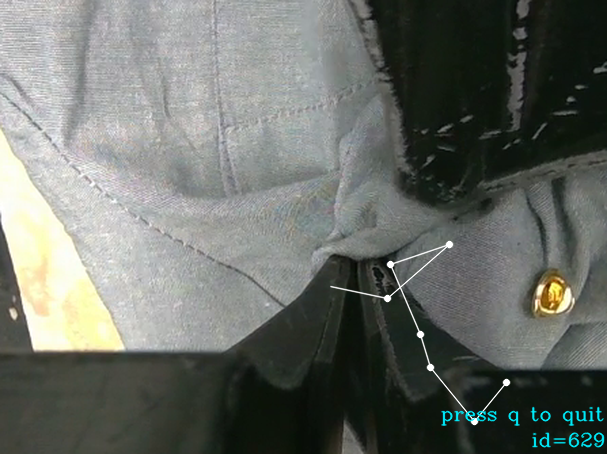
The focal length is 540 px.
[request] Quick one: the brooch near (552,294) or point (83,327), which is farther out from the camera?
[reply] point (83,327)
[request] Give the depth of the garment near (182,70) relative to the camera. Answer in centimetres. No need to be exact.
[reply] 14
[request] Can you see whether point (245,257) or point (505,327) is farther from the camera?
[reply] point (245,257)
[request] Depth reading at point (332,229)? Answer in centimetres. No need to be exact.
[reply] 14
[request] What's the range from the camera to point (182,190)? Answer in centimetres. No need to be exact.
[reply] 14
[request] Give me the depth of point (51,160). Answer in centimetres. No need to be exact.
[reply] 14
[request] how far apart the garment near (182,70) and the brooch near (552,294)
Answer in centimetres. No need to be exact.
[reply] 10
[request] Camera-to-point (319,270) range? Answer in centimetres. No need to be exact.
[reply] 13
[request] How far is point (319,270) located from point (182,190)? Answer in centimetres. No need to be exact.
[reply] 4
